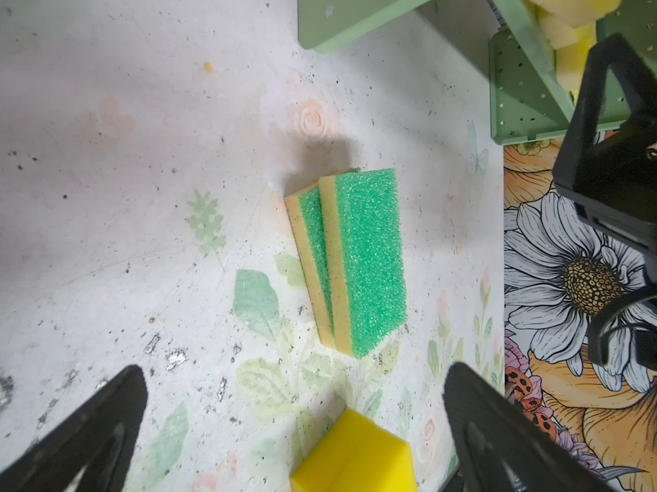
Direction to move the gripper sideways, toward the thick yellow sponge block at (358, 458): right.
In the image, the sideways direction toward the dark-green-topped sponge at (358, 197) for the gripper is right.
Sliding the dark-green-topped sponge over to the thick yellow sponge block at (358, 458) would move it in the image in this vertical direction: down.
